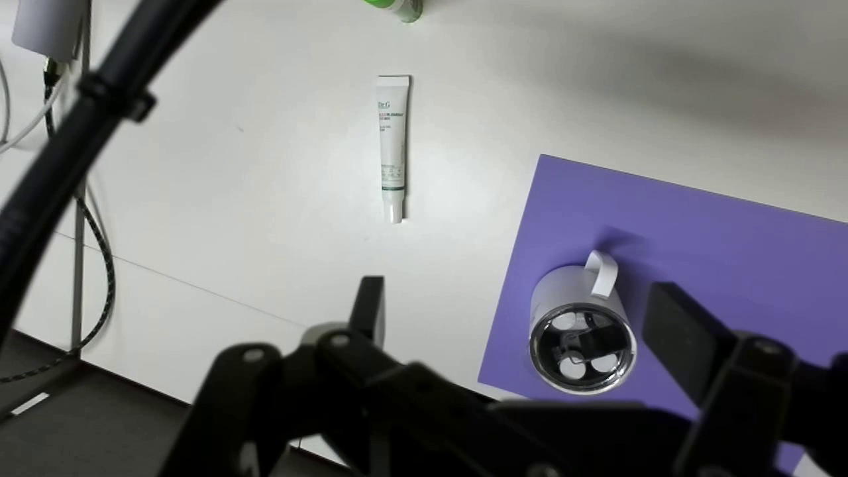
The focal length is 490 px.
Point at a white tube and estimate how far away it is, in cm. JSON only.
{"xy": [393, 139], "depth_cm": 47.3}
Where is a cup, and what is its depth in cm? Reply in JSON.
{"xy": [564, 287], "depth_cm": 42.7}
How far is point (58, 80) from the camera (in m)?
0.553
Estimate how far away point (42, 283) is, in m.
0.651
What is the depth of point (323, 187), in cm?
52.0
